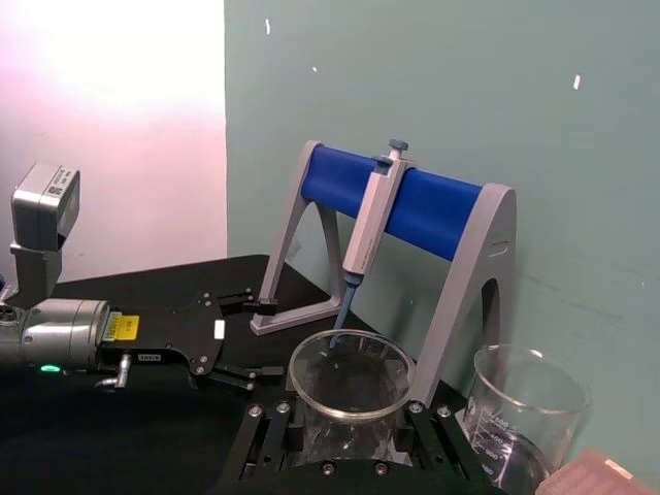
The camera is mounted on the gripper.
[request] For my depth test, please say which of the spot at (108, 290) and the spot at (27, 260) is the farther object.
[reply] spot at (108, 290)
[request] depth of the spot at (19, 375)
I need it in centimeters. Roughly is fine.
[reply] 46
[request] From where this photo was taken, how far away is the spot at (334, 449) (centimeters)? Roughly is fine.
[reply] 15
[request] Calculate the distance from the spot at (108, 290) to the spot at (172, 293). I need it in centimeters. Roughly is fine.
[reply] 10
